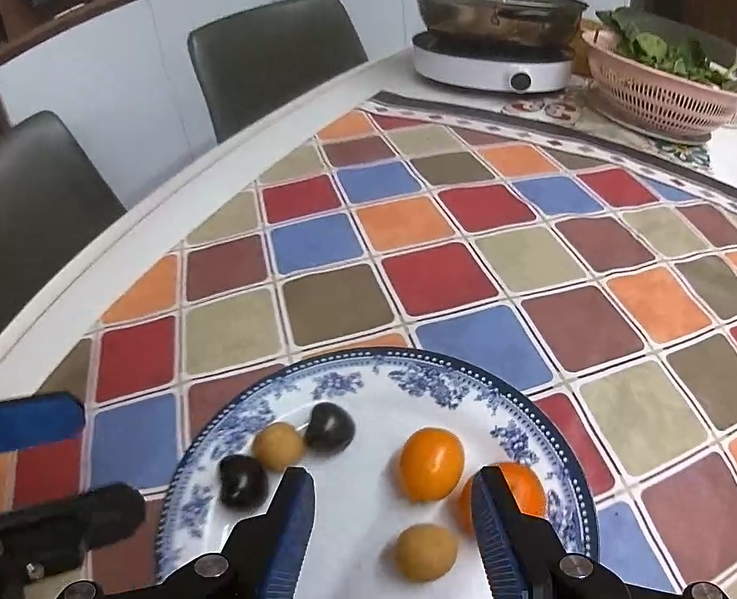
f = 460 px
Measured from the camera, is the surface at (178, 228) farther than the oranges located at (432, 463)? (Y/N)
Y.

Would you say the plums located at (242, 482) lies more than 100 mm from where the camera is? (Y/N)
Y.

How far away does the surface at (147, 94) sit from the point where this was shot, in millimeters? Use a full sentence.
The range from the camera to the surface at (147, 94) is 880 mm.

Is the distance from the camera to the surface at (627, 398) greater than the distance to the surface at (411, 165)? (Y/N)
N.

Does the surface at (324, 586) or the surface at (615, 592) sit farther from the camera? Use a full sentence.
In terms of distance to the camera, between the surface at (324, 586) and the surface at (615, 592) the larger belongs to the surface at (324, 586).

